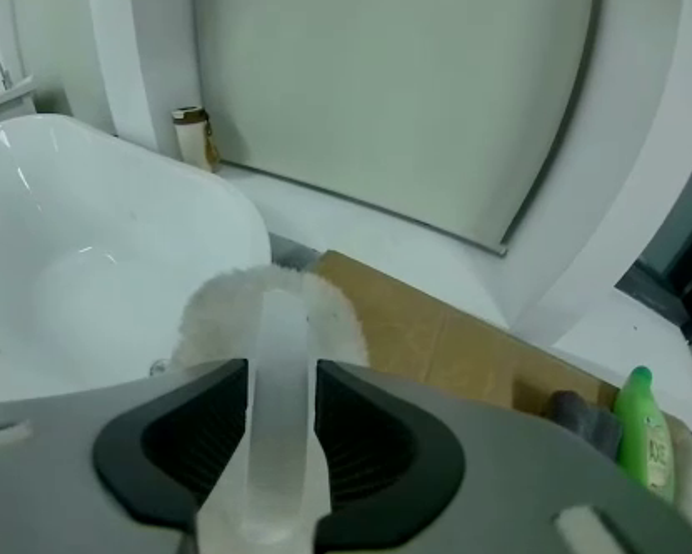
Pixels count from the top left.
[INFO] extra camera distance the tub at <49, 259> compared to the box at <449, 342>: 25 cm
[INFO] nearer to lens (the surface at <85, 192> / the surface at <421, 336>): The surface at <421, 336>
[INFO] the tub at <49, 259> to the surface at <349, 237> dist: 102 cm
